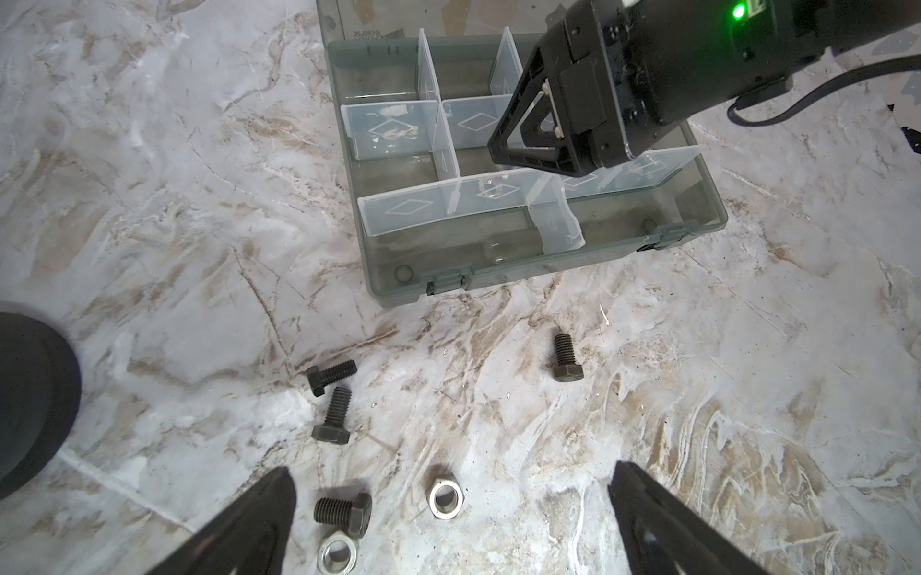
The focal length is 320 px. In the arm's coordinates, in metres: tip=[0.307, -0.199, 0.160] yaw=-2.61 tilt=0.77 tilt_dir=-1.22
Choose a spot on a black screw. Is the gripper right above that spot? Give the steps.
Black screw: pixel (331, 432)
Going straight down, the gripper lands at: (420, 433)
Error right in the picture ≈ -0.059 m
Error up in the picture ≈ 0.002 m
Picture right, in the arm's axes = (cos(yaw), sin(yaw)) = (cos(-2.61), sin(-2.61)) = (-0.862, -0.507)
Picture up, in the arm's axes = (-sin(yaw), cos(yaw)) = (0.507, -0.862)
Move = error right · picture right + error up · picture up = -0.059 · (-0.862, -0.507) + 0.002 · (0.507, -0.862) = (0.052, 0.028) m
Goal = tip + move = (0.307, -0.199) + (0.052, 0.028) = (0.359, -0.171) m
Distance to move = √(0.052² + 0.028²) = 0.059 m
Lined up (within 0.02 m)? 0.059 ≥ 0.02, so no
